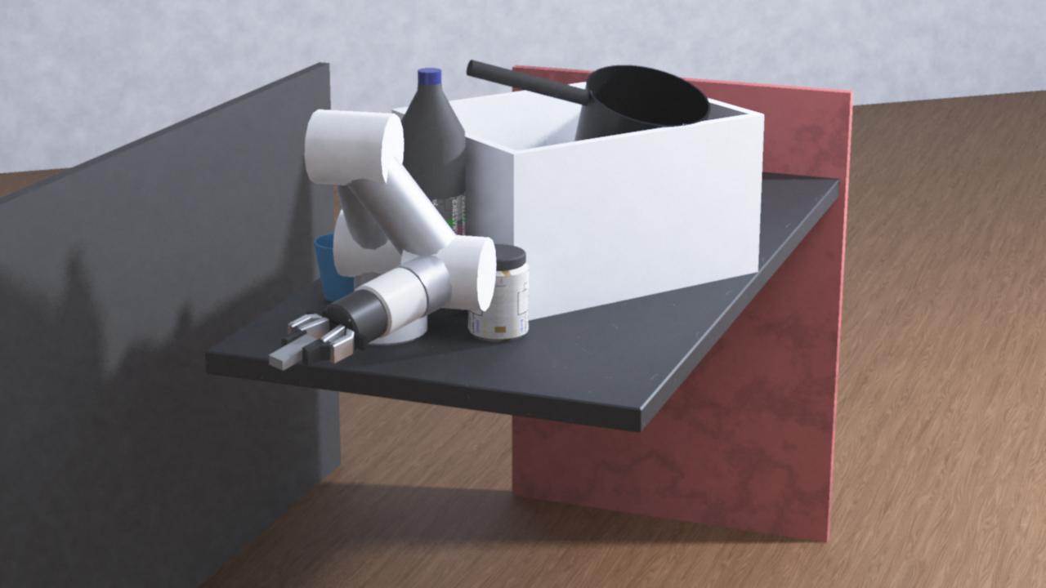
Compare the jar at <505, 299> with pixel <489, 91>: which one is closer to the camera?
The jar at <505, 299>
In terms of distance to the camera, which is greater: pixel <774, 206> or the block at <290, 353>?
Pixel <774, 206>
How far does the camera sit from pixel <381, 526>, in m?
Around 3.49 m
